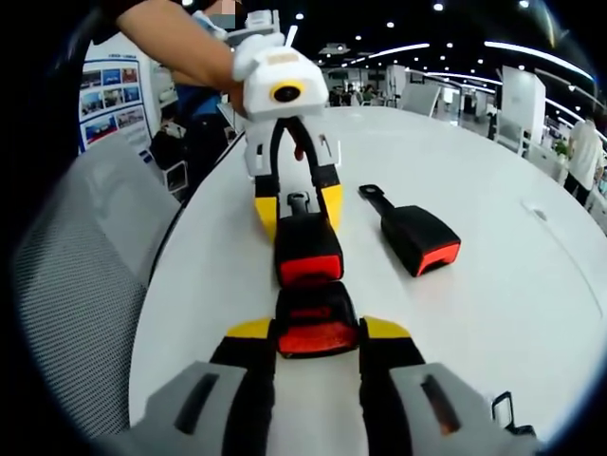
Tell me how far into the scene point (275, 131) sits, measured from the camera. 18.4 cm
Compare point (246, 300) with point (202, 245): which one is closer to the camera? point (246, 300)
Can you tell how far point (239, 332) is from the camera? 8.7 cm
Length of the straight line joining point (158, 279) and point (239, 332)? 16.1 cm
What depth would a depth sensor at the camera report for point (153, 332)? 12.3 cm
